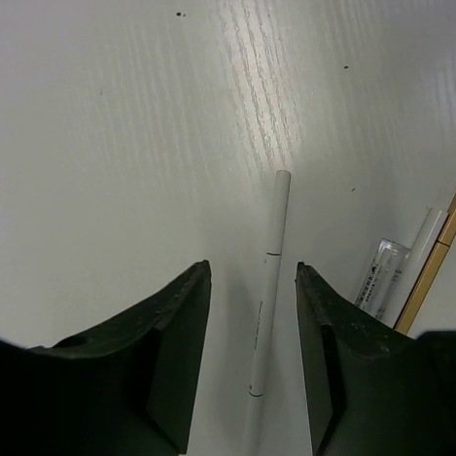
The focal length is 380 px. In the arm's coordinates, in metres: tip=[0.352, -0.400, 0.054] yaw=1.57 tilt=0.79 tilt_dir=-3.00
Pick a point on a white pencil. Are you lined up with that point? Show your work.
White pencil: at (282, 178)
Where the gripper would land if lowered straight down: (267, 254)
Error right in the image ≈ 0.007 m
Error up in the image ≈ 0.037 m
Image right, in the arm's axes = (cos(yaw), sin(yaw)) = (cos(1.57), sin(1.57)) = (0.001, 1.000)
Image up, in the arm's axes = (-sin(yaw), cos(yaw)) = (-1.000, 0.001)
Move = error right · image right + error up · image up = 0.007 · (0.001, 1.000) + 0.037 · (-1.000, 0.001) = (-0.037, 0.007) m
New position = tip + move = (0.352, -0.400) + (-0.037, 0.007) = (0.315, -0.393) m
Length of the move = √((-0.037)² + 0.007²) = 0.038 m
Lined up (within 0.02 m)? 0.038 ≥ 0.02, so no
